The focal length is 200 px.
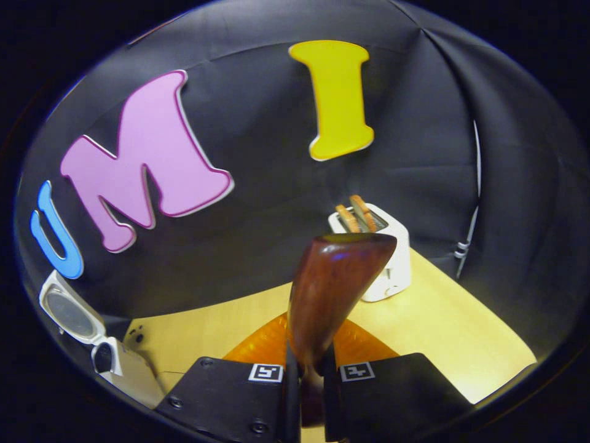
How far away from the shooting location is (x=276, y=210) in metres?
0.416

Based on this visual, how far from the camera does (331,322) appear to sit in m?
0.066

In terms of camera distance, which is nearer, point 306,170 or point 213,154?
point 213,154

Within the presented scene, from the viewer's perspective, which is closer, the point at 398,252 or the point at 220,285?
the point at 398,252

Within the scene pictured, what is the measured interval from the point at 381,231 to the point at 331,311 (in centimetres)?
31.4

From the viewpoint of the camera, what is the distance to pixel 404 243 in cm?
30.8

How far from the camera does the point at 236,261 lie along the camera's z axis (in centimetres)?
45.3

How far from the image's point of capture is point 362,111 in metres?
0.342

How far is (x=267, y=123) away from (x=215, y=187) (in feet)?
0.515

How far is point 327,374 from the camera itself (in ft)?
0.200

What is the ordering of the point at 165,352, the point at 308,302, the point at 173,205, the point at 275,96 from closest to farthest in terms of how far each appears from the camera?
1. the point at 308,302
2. the point at 275,96
3. the point at 173,205
4. the point at 165,352

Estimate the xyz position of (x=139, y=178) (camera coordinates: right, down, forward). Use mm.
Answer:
(-280, -89, 269)

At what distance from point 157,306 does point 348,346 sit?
65.1cm

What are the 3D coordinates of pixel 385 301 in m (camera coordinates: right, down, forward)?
(0.193, 0.194, 0.365)

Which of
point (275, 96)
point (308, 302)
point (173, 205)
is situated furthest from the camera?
point (173, 205)

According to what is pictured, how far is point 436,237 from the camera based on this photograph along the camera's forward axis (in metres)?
0.493

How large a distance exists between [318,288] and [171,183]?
343mm

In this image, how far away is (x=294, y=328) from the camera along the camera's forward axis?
0.237ft

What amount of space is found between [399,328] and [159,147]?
566 millimetres

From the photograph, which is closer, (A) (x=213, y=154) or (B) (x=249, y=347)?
(B) (x=249, y=347)

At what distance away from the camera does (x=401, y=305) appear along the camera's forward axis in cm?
33.4

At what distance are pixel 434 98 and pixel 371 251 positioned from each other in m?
0.529

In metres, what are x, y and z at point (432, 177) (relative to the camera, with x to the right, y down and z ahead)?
(0.352, -0.132, 0.411)
